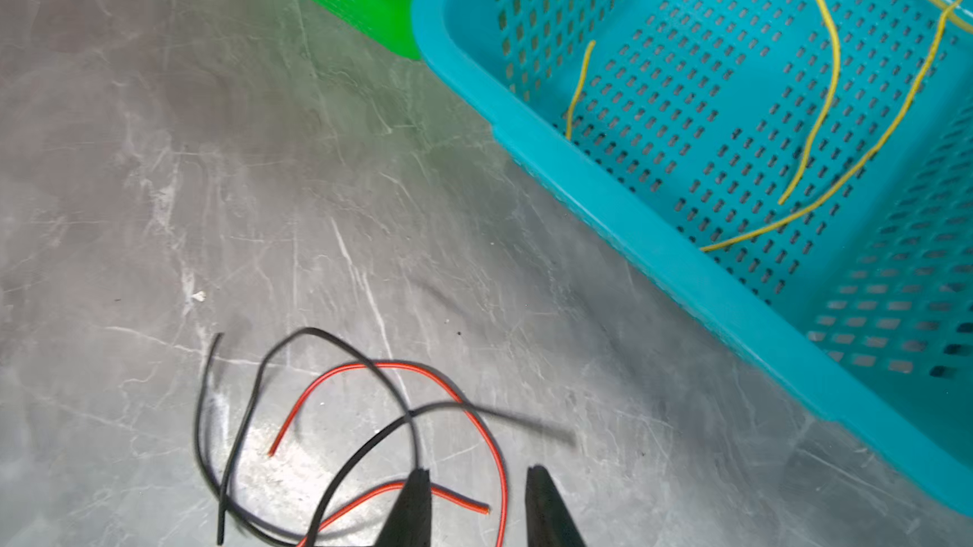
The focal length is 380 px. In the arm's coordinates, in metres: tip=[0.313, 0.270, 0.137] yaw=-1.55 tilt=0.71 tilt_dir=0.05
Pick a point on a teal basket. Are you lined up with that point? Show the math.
Teal basket: at (878, 302)
Where the gripper would land if it went straight down: (494, 425)
Offset right in the image ~ 0.189 m
Offset up in the image ~ 0.060 m
Image right, in the arm's axes = (cos(yaw), sin(yaw)) = (cos(-1.55), sin(-1.55)) = (0.021, -1.000)
Image up, in the arm's axes = (-sin(yaw), cos(yaw)) = (1.000, 0.021)
Move = offset right * image right + offset up * image up = 0.189 * (0.021, -1.000) + 0.060 * (1.000, 0.021) = (0.064, -0.188) m
Goal = tip + move = (0.313, 0.270) + (0.064, -0.188) = (0.377, 0.082) m
Length of the move = sqrt(0.064**2 + (-0.188)**2) = 0.199 m
Lined up (within 0.02 m)? 0.199 >= 0.02, so no
